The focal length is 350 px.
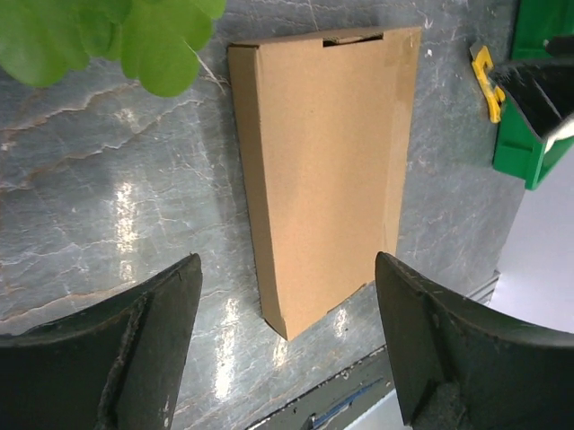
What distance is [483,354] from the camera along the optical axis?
2.52 inches

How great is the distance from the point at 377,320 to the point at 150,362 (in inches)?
14.92

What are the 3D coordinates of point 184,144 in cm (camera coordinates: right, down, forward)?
(-5.5, -3.7, 18.9)

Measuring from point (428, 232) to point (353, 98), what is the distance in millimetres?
283

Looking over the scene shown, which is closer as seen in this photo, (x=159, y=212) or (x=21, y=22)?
(x=21, y=22)

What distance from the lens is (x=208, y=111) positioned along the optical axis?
191mm

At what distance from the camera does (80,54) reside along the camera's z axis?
0.13 metres

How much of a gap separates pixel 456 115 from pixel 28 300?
40.4 centimetres

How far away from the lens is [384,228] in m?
0.29

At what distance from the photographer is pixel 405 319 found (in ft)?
0.35

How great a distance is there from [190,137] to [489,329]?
0.17 metres

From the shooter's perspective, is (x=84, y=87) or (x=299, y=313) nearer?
(x=84, y=87)

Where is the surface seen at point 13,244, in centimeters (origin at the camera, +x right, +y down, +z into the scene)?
(-11.9, 1.3, 15.4)

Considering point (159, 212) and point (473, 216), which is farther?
point (473, 216)

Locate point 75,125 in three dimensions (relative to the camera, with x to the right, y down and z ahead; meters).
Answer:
(-0.092, -0.039, 0.153)

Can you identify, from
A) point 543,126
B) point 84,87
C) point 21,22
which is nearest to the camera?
point 21,22

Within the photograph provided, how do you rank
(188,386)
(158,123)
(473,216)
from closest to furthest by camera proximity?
(158,123), (188,386), (473,216)

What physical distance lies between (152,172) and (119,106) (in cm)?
3.6

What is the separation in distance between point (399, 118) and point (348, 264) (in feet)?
0.38

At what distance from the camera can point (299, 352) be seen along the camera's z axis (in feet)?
1.11

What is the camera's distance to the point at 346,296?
0.948 feet

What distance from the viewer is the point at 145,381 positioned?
0.09 meters

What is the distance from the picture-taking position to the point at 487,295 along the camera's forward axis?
0.78 m
